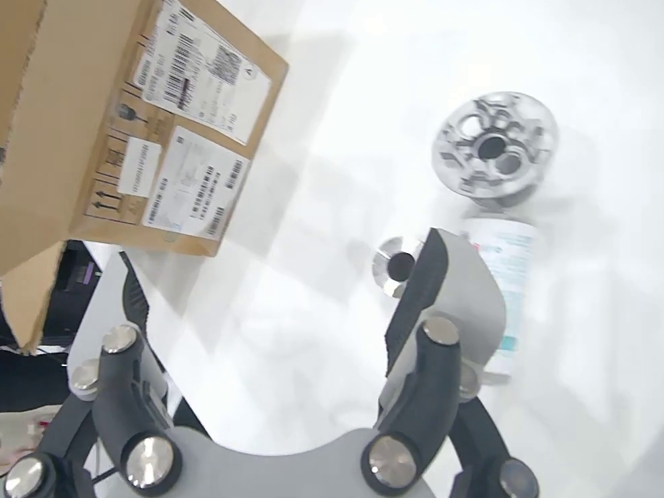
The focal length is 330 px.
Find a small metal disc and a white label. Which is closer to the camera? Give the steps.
Small metal disc: at (396, 256), depth: about 19.9 cm
White label: at (190, 71), depth: about 27.0 cm
Comparison: 19.9 < 27.0
Answer: small metal disc
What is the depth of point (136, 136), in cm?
26.1
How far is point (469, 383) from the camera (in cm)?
7.8
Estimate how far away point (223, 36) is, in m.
0.280
